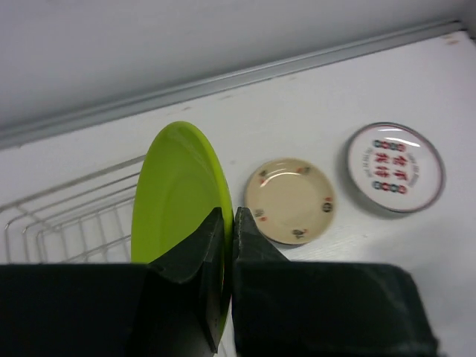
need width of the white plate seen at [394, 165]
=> About 18.3 cm.
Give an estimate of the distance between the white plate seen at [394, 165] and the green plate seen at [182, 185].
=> approx 47.6 cm
